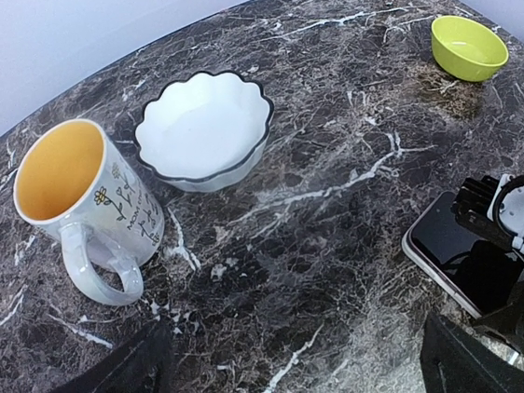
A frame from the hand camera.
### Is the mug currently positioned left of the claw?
yes

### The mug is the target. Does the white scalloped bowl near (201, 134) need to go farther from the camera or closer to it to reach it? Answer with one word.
closer

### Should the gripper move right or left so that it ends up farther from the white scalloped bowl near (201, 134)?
right

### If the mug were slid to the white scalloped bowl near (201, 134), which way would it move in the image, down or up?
up

